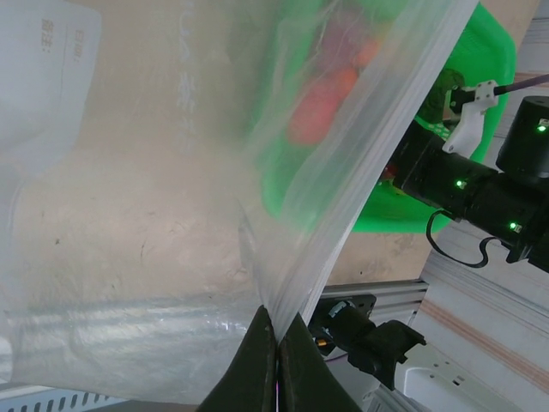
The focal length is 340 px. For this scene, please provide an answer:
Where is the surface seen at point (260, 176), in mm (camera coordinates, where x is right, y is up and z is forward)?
(-11, 30, 361)

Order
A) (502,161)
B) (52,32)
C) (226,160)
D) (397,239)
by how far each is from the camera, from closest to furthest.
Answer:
(52,32), (502,161), (226,160), (397,239)

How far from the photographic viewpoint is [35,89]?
246mm

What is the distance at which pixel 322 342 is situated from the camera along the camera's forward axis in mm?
587

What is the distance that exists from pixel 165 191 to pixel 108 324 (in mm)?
152

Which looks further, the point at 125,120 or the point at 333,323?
the point at 333,323

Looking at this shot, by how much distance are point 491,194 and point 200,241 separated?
11.38 inches

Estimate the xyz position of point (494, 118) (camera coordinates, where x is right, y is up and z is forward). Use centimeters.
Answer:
(31.1, 11.8, 46.0)

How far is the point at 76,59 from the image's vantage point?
0.833ft

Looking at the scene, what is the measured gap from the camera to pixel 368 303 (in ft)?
2.050

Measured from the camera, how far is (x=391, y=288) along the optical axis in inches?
26.57

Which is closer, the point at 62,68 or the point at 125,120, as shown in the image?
the point at 62,68

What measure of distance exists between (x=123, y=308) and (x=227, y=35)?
292 mm

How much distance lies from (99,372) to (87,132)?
0.260m

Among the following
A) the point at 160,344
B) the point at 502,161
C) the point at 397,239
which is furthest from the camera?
the point at 397,239

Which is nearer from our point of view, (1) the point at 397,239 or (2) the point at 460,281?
(1) the point at 397,239

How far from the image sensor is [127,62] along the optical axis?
0.273 m

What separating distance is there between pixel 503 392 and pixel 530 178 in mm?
592

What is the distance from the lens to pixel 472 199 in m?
0.311

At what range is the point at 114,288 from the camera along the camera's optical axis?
33.4 centimetres

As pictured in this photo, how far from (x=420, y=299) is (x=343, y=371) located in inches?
10.03

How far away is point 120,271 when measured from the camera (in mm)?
332

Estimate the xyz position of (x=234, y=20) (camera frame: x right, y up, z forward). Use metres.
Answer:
(-0.034, 0.171, 0.309)
